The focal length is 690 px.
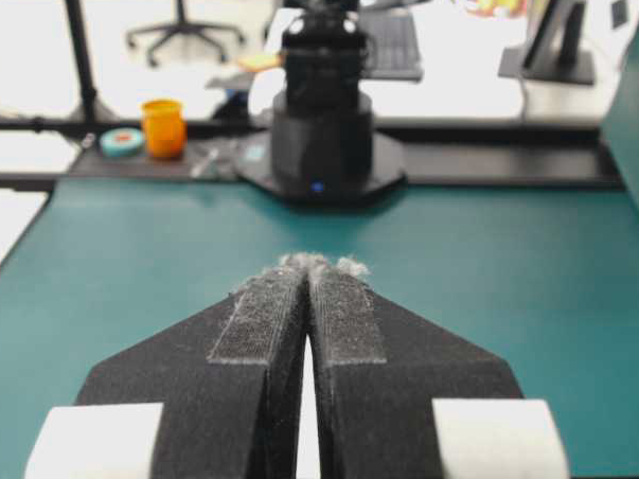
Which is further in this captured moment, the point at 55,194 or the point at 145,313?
the point at 55,194

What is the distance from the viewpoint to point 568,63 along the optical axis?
4.289 ft

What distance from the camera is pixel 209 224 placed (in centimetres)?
75.4

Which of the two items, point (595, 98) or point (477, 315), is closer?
point (477, 315)

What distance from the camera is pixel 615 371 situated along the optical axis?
1.847 feet

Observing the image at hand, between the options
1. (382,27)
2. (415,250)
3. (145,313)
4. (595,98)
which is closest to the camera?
(145,313)

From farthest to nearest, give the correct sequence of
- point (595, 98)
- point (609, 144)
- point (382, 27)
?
point (382, 27) → point (595, 98) → point (609, 144)

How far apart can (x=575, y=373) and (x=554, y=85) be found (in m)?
0.771

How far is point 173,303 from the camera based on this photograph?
0.627 metres

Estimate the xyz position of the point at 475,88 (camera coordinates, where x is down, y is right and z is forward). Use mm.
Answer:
(-256, 264, 1173)

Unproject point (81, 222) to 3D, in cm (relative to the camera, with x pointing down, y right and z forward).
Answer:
(-1.9, -25.9, 75.0)

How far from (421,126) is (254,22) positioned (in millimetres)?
2343

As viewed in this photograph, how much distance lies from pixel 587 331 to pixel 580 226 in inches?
7.80

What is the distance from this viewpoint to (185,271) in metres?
0.673

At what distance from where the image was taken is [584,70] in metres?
1.269

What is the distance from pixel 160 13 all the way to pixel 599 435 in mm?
3041

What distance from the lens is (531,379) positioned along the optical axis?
552 mm

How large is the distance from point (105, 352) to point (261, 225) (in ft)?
0.803

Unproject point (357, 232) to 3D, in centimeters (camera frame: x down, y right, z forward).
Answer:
(-0.7, 4.1, 74.7)

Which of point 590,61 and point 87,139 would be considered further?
point 590,61

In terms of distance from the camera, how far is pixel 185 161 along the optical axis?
87.8cm

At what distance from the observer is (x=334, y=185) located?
31.12 inches

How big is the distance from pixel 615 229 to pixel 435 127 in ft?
1.017
